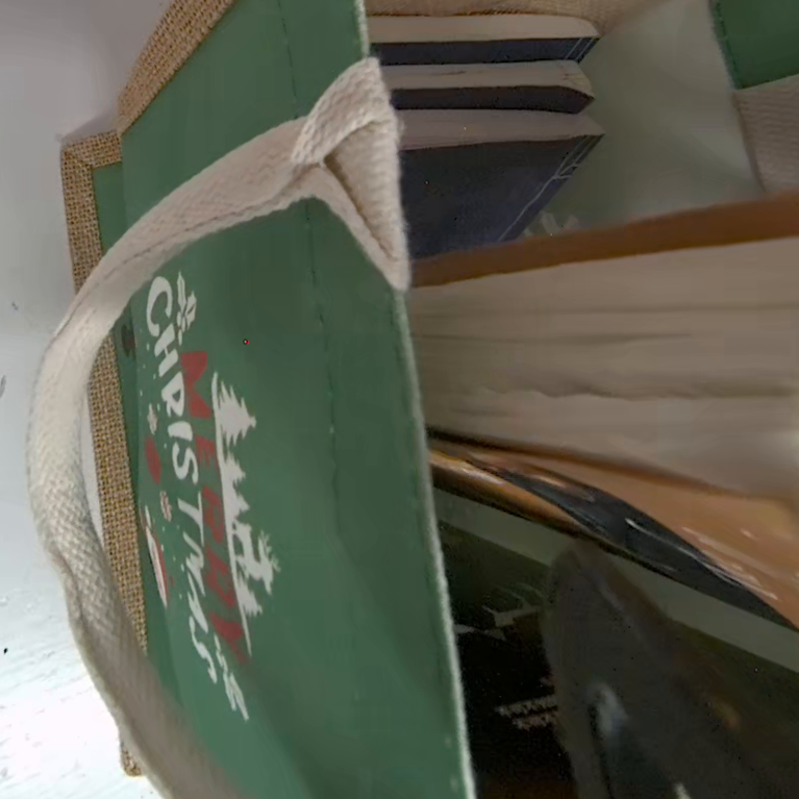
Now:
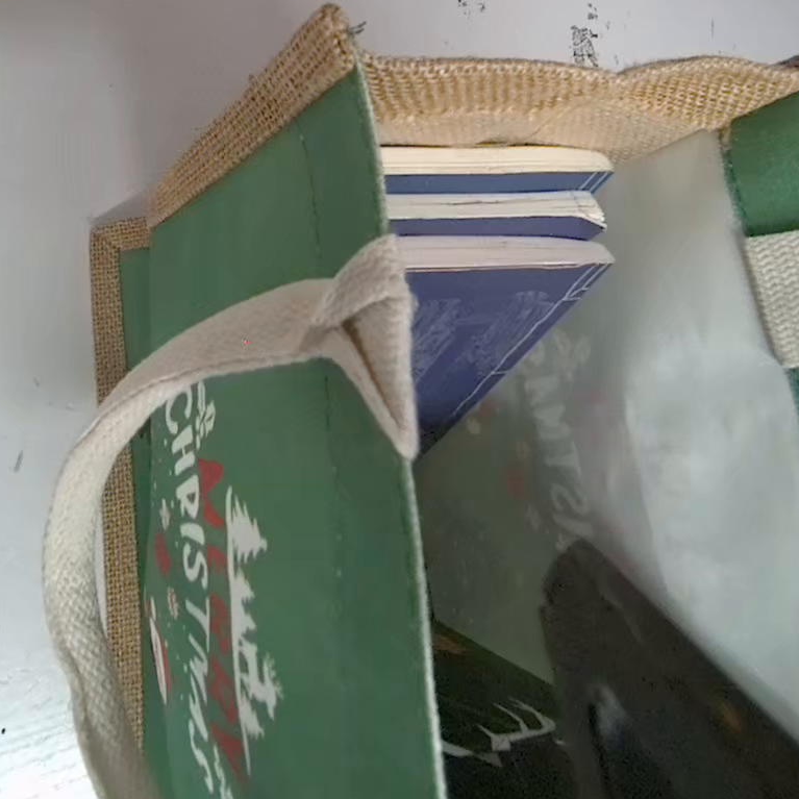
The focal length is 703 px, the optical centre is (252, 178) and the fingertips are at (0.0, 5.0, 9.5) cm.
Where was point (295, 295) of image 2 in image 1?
[272, 140]
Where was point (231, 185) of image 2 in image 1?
[201, 58]
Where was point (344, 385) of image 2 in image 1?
[329, 228]
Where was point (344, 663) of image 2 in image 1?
[339, 520]
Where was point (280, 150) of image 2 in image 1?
[251, 3]
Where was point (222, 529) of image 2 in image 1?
[209, 418]
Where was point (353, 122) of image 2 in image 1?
out of view
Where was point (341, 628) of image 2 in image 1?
[335, 486]
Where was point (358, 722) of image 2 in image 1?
[356, 577]
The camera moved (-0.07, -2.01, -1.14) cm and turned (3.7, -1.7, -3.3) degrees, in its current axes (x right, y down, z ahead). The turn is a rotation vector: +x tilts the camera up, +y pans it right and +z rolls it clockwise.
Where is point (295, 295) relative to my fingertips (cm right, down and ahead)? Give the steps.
Match in image 1: (272, 140)
Lens distortion: small, but non-square pixels can throw off triangulation
Estimated depth ≈ 14.5 cm
Right of the camera = (x - centre x) * depth / focal length = (295 - 252) * 14.5 / 703 = 0.9 cm
Down from the camera = (y - centre y) * depth / focal length = (295 - 178) * 14.5 / 703 = 2.4 cm
From the fingertips = (right, down, depth) - fingertips = (0.9, 2.4, 14.5) - (0.0, 5.0, 9.5) = (0.9, -2.6, 5.0) cm
Between the fingers? no
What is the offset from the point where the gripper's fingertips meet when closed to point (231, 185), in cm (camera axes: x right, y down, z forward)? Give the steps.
Match in image 1: (201, 58)
Lens distortion: small, but non-square pixels can throw off triangulation
Estimated depth ≈ 20.4 cm
Right of the camera = (x - centre x) * depth / focal length = (231 - 252) * 20.4 / 703 = -0.6 cm
Down from the camera = (y - centre y) * depth / focal length = (185 - 178) * 20.4 / 703 = 0.2 cm
From the fingertips = (right, down, depth) - fingertips = (-0.6, 0.2, 20.4) - (0.0, 5.0, 9.5) = (-0.6, -4.8, 10.9) cm
Between the fingers? no
